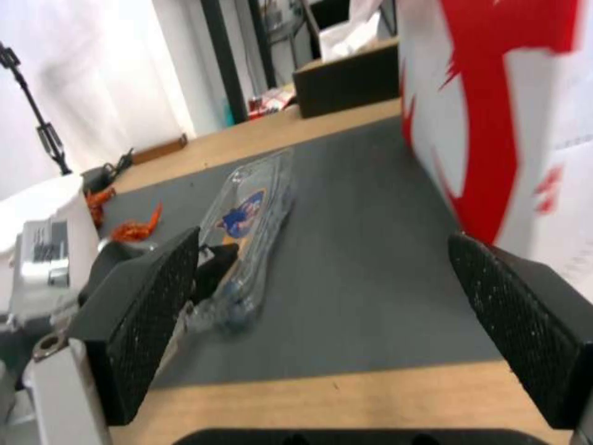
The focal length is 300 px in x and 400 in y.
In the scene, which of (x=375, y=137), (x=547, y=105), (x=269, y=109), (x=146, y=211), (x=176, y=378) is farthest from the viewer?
(x=269, y=109)

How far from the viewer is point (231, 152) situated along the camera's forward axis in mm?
650

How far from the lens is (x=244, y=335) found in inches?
10.55

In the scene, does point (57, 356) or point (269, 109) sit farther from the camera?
point (269, 109)

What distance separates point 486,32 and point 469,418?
0.547 feet

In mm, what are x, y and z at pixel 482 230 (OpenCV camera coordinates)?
(137, 4, 220)

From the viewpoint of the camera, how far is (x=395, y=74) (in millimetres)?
572

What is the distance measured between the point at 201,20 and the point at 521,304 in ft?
3.468

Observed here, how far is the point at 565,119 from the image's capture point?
14.3 centimetres

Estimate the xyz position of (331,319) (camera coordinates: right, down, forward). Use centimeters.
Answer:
(2.9, 6.0, 25.2)

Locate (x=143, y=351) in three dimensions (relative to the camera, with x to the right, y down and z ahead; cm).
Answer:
(-4.0, 2.5, 7.9)

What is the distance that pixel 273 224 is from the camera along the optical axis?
0.356 metres

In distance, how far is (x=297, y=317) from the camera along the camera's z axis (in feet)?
0.870

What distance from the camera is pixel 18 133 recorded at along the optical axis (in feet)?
2.929

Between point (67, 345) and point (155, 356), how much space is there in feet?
0.080

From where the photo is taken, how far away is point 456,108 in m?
0.223

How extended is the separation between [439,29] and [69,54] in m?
0.925

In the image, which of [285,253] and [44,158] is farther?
[44,158]

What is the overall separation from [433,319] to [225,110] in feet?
3.116

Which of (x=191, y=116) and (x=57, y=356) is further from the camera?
(x=191, y=116)

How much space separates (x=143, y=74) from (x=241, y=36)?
46.6cm

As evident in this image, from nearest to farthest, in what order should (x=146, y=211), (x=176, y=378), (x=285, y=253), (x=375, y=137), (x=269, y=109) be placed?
(x=176, y=378)
(x=285, y=253)
(x=375, y=137)
(x=146, y=211)
(x=269, y=109)

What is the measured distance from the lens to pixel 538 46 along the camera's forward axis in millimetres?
141
